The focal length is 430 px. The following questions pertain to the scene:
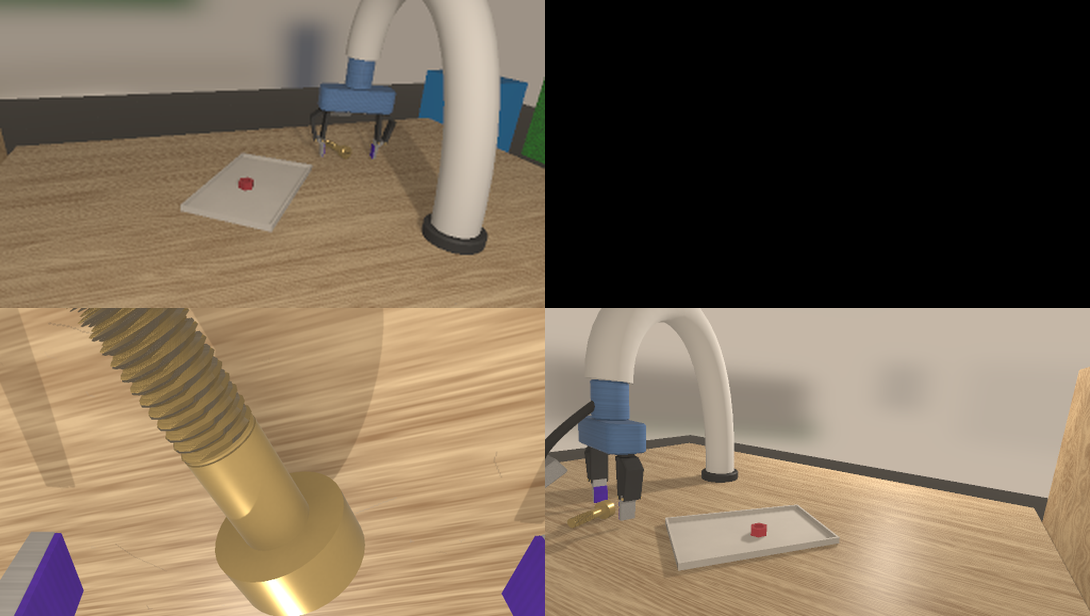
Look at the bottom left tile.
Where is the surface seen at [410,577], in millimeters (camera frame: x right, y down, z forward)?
(40, 33, 127)

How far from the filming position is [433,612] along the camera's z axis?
0.447 feet

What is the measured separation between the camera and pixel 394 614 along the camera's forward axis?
0.450ft

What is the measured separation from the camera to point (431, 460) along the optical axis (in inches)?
4.03

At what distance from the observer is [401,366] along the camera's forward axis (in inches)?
3.48

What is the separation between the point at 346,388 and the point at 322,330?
0.044 feet

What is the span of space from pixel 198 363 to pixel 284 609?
0.051 metres

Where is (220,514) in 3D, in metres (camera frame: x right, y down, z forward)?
(-0.014, 0.014, 0.113)

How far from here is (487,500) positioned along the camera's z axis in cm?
11.0

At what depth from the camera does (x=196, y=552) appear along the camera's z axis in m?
0.121

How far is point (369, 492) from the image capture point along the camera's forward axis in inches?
4.26

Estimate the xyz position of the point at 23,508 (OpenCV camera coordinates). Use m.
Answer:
(-0.066, 0.012, 0.112)

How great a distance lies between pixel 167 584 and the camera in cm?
13.0

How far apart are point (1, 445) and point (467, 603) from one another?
0.444 ft

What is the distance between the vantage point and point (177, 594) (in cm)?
13.2

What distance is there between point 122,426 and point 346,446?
0.167 feet
